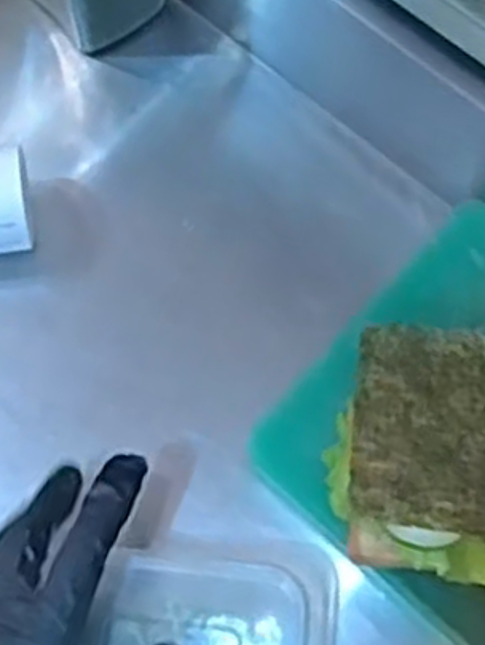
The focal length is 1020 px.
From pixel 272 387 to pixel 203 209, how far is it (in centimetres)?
11.8

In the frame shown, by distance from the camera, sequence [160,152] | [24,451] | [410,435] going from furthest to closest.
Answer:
[160,152]
[24,451]
[410,435]

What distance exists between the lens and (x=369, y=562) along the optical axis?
48.0 cm

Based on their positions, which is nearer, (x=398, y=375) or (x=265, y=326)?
(x=398, y=375)

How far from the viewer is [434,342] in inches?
19.31

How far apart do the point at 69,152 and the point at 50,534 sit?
0.824 ft

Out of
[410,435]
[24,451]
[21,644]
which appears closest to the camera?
[21,644]

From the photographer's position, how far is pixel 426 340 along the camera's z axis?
0.491 m

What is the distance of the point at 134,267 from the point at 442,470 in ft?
0.717

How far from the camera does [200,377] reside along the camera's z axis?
56.1cm

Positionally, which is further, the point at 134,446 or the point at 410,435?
the point at 134,446

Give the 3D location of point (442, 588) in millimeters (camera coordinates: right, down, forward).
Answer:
(96, 126, 491)

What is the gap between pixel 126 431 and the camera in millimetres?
549

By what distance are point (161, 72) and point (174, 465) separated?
0.252 metres

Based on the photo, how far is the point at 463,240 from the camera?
1.846 feet

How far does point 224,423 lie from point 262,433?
30 mm

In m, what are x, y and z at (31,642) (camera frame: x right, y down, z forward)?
(-0.081, 0.122, 0.402)

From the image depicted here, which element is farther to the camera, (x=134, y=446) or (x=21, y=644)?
(x=134, y=446)

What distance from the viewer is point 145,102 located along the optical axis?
62.8 cm

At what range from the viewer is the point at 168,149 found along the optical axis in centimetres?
61.9

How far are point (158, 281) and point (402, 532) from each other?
202 millimetres

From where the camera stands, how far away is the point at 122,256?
587 millimetres

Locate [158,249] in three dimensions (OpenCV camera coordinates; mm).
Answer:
(-48, -42, 589)
